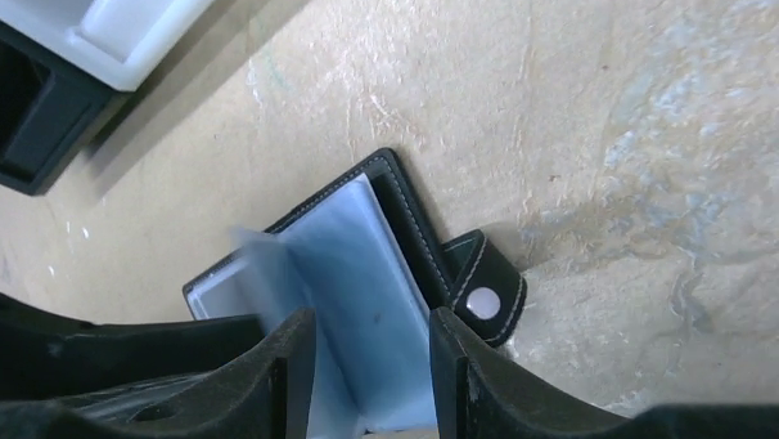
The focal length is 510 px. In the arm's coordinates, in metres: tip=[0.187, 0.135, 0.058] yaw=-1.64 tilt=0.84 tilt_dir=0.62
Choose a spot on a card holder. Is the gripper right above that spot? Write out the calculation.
Card holder: pixel (463, 274)
Going straight down, the gripper lands at: (435, 285)
Offset right in the image ≈ 0.014 m
Offset up in the image ≈ 0.008 m
Image right, in the arm's axes = (cos(yaw), sin(yaw)) = (cos(-1.64), sin(-1.64)) = (-0.069, -0.998)
Image up, in the arm's axes = (-sin(yaw), cos(yaw)) = (0.998, -0.069)
Move = offset right × image right + offset up × image up = 0.014 × (-0.069, -0.998) + 0.008 × (0.998, -0.069) = (0.007, -0.015) m
Goal = tip + move = (0.187, 0.135) + (0.007, -0.015) = (0.194, 0.120) m
Distance to move = √(0.007² + (-0.015)²) = 0.017 m
Lined up (within 0.02 m)? 0.017 < 0.02, so yes
